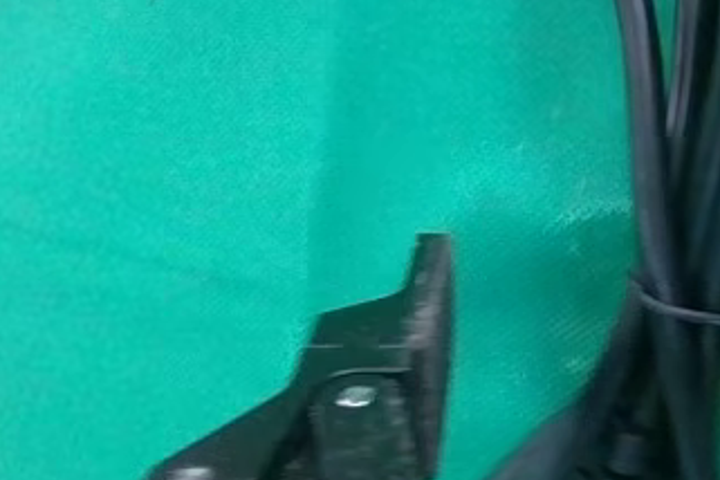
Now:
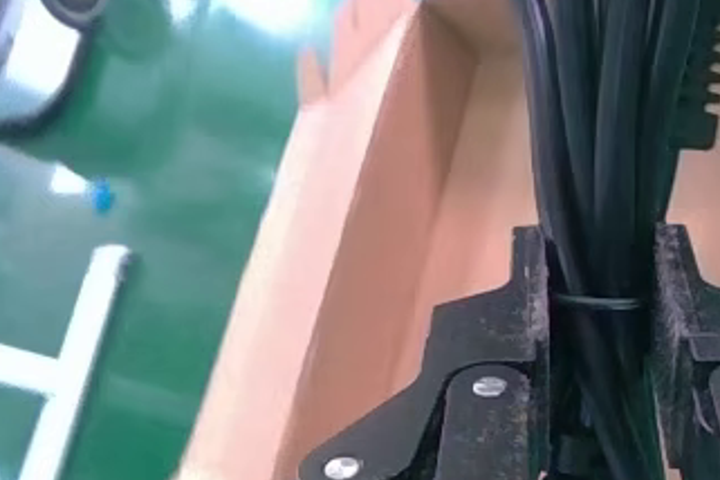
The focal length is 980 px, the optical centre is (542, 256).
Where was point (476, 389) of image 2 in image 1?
on the gripper
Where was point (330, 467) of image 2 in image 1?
on the gripper
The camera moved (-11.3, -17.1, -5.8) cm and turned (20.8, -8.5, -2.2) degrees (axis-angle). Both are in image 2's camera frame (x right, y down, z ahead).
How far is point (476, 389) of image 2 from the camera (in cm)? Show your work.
Match in image 1: it moves with the camera, so can't triangulate
Depth by eye ≈ 12.0 cm
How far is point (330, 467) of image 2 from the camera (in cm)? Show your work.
Match in image 1: it moves with the camera, so can't triangulate
Depth by eye ≈ 10.8 cm
